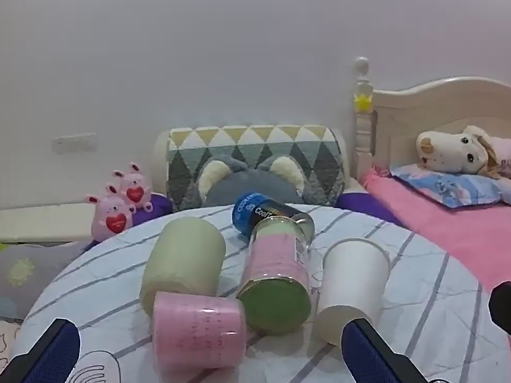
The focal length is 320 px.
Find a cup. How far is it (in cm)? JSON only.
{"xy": [196, 331], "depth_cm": 21.6}
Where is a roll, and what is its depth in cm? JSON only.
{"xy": [185, 261], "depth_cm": 28.8}
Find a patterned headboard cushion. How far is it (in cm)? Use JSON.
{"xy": [313, 145], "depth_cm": 111.0}
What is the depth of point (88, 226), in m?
1.208
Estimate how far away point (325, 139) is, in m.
1.117
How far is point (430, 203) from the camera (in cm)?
90.0
